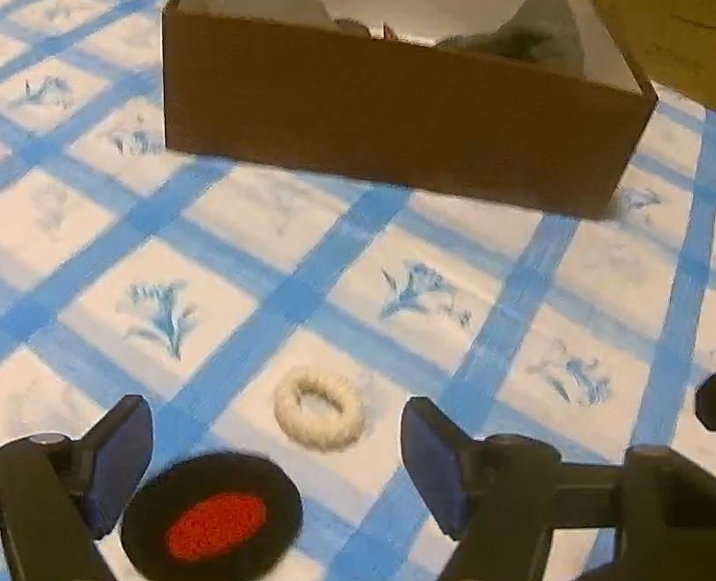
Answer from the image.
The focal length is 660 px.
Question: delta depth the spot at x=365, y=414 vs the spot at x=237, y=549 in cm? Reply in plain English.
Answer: The spot at x=365, y=414 is 6.8 centimeters farther back.

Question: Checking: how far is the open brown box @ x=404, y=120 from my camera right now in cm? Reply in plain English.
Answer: About 43.7 centimeters.

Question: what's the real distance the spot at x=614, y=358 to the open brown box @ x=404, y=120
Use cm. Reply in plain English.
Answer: 21.2 centimeters or so.

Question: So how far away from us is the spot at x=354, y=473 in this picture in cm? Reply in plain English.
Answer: Estimated at 33.2 centimeters.

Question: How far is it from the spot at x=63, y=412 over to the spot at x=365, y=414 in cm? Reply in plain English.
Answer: It's about 16.2 centimeters.

